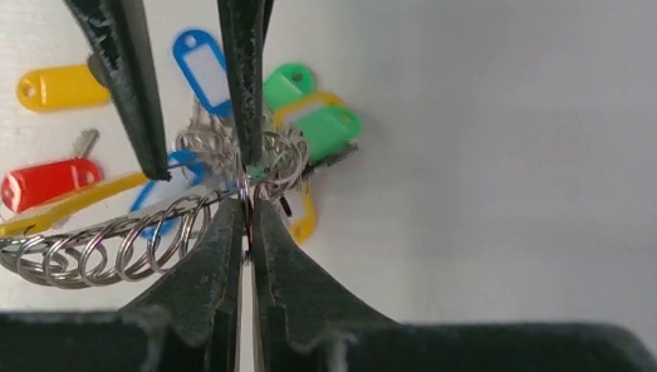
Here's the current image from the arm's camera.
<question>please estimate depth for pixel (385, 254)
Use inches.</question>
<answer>11.2in</answer>
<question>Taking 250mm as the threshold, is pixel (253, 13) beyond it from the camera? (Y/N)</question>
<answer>N</answer>
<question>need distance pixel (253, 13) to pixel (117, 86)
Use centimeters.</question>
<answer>3.4cm</answer>
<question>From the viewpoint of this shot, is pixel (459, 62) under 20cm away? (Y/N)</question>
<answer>N</answer>
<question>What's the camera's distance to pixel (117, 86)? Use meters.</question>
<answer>0.113m</answer>
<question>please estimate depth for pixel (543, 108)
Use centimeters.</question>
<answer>29.7cm</answer>
